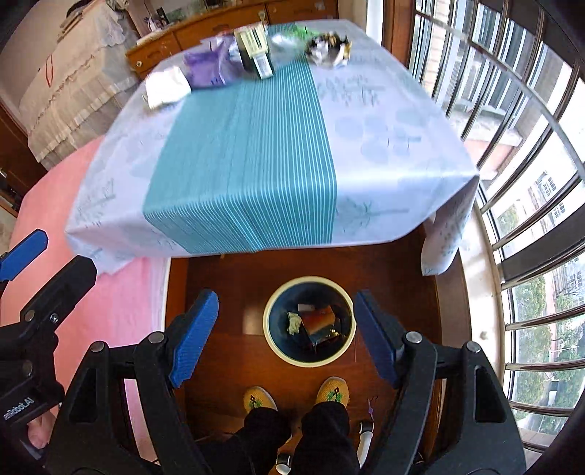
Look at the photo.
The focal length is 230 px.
range delta the point at (222, 348) minus the point at (184, 334) ... 0.712 m
the point at (309, 211) depth ... 0.244 m
camera-to-point at (384, 268) distance ... 0.797 m
distance from camera to the point at (270, 37) ... 0.276 m
nearer the camera, the point at (162, 241) or the point at (378, 272) ... The point at (162, 241)
